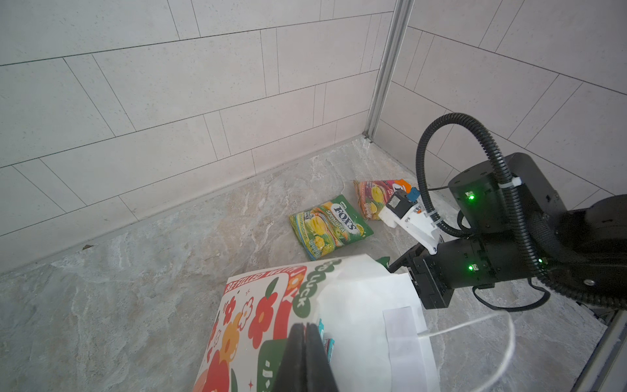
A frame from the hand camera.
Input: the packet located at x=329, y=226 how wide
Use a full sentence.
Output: A grasp on the packet located at x=329, y=226 requires a jaw opening of about 11.7 cm.
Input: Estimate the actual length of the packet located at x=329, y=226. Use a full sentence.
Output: At its longest, the packet located at x=329, y=226 measures roughly 16.3 cm.
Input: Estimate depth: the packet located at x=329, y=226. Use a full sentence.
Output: The packet located at x=329, y=226 has a depth from the camera of 50.9 cm.
